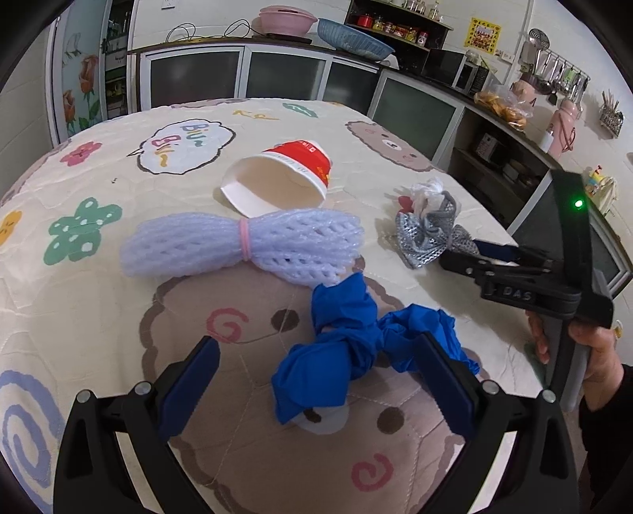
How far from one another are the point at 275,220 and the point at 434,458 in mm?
174

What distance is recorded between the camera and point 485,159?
1.037 meters

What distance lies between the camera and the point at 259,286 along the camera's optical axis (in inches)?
6.09

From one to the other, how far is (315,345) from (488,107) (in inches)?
51.38

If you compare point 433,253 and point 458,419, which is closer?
point 458,419

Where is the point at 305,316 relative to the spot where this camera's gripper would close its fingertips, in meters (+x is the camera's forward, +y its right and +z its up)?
(0.018, -0.007, 0.006)

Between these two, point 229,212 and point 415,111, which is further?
point 415,111

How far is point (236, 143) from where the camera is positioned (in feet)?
0.935

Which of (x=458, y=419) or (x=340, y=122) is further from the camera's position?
(x=340, y=122)

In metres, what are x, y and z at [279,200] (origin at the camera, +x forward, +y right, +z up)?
(0.194, -0.030, 0.057)

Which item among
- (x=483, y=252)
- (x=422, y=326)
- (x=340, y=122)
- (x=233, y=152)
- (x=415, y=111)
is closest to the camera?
(x=422, y=326)

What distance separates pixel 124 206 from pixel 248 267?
0.149 meters

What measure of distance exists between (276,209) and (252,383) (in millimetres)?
142

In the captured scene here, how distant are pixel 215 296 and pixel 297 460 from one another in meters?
0.106

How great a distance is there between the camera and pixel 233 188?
7.58 inches

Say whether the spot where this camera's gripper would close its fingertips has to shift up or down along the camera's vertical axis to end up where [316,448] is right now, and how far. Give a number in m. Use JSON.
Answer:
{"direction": "down", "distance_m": 0.055}

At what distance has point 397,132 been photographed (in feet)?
4.119

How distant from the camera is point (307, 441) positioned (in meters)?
0.100

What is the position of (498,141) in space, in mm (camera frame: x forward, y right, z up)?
(930, 1013, 710)

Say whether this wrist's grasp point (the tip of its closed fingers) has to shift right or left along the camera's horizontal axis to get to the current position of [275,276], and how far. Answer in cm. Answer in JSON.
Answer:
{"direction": "left", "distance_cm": 2.7}

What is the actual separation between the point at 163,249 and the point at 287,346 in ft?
0.288

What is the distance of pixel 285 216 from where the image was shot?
0.143 m

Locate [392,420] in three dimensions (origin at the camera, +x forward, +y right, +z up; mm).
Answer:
(114, 43, -86)

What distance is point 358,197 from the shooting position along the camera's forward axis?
0.255m

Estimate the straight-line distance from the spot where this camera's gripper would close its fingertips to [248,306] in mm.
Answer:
45

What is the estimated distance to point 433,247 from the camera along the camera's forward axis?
0.194 metres

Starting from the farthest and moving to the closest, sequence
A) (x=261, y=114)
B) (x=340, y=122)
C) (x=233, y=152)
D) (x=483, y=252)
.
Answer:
(x=340, y=122)
(x=261, y=114)
(x=233, y=152)
(x=483, y=252)
